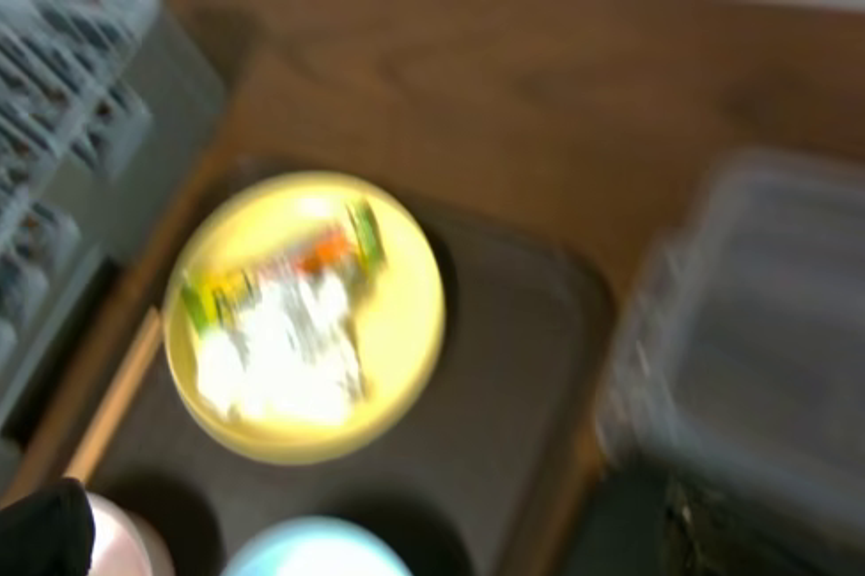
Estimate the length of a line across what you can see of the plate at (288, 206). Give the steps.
Actual size ≈ 18.6 cm
Edge pixels: (168, 363), (439, 273)
Apparent size = sqrt((439 - 168)^2 + (363 - 273)^2) = 286 px
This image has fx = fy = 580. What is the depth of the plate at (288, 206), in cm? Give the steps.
Depth = focal length * actual size / apparent size = 580 * 18.6 / 286 = 37.7 cm
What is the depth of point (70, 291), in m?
0.394
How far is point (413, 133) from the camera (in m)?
0.418
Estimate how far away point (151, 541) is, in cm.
34.8
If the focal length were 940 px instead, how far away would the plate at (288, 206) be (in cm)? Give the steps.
Depth = focal length * actual size / apparent size = 940 * 18.6 / 286 = 61.1 cm
